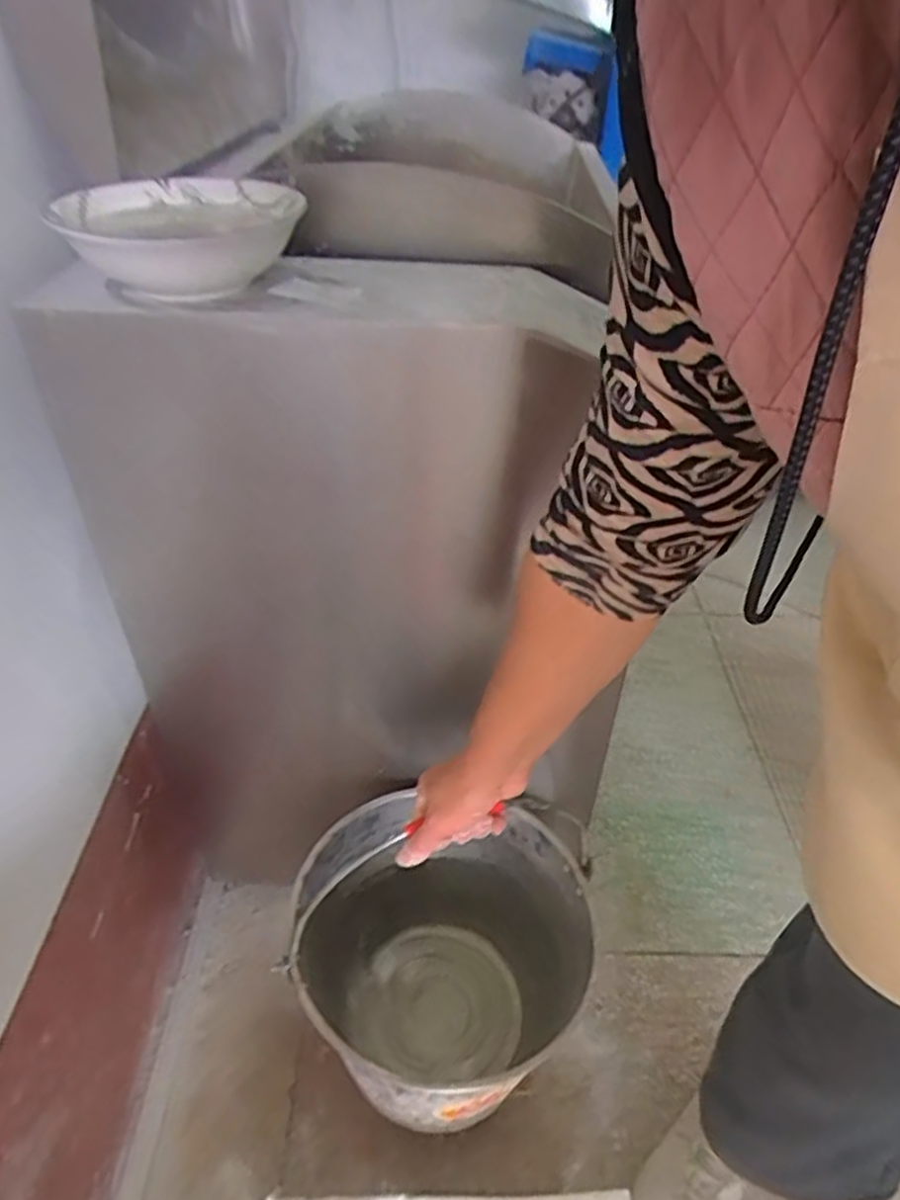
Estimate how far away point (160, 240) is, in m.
0.604
